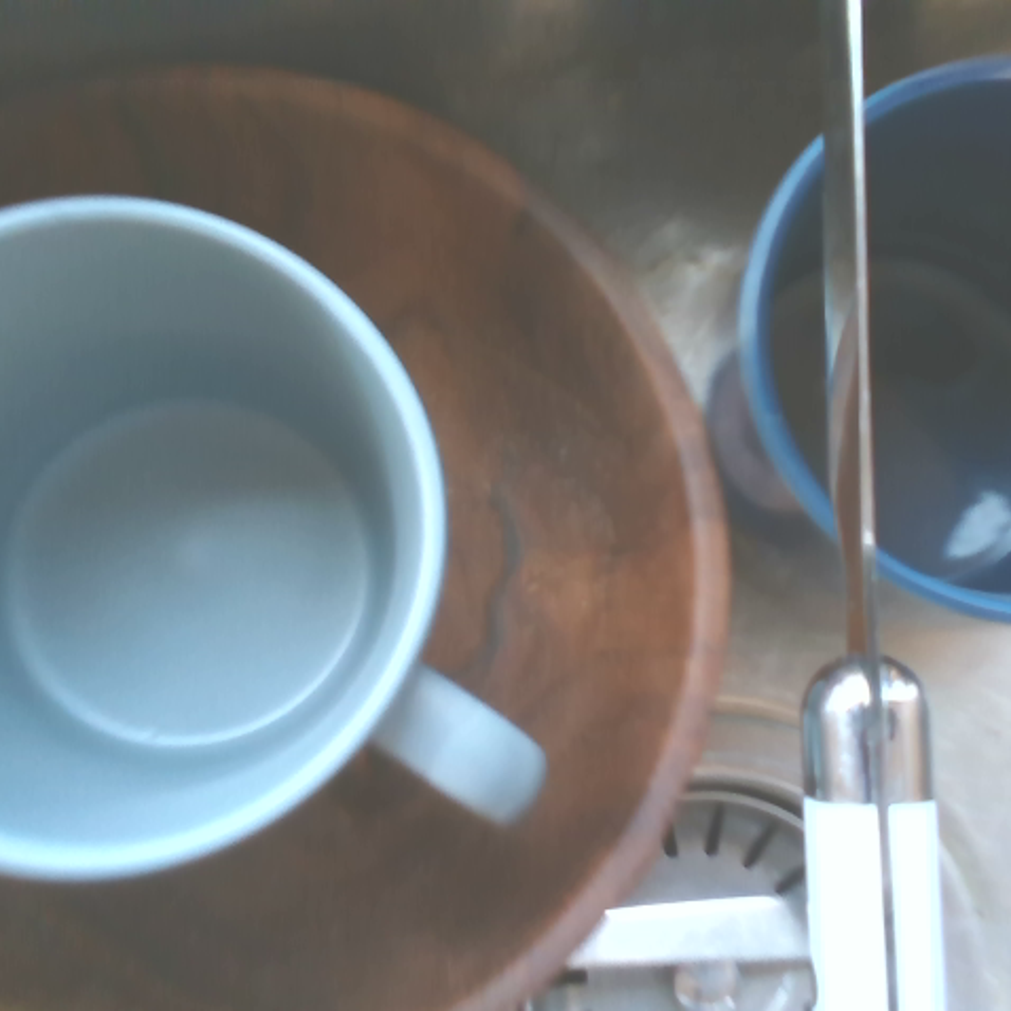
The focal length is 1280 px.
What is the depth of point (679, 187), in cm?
30.3
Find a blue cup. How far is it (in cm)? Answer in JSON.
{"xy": [993, 354], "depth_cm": 28.9}
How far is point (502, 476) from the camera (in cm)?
26.7
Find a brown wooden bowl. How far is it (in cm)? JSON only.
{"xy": [574, 483], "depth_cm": 25.8}
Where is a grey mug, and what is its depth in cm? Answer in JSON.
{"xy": [151, 523], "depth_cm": 26.5}
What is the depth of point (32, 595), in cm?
26.0
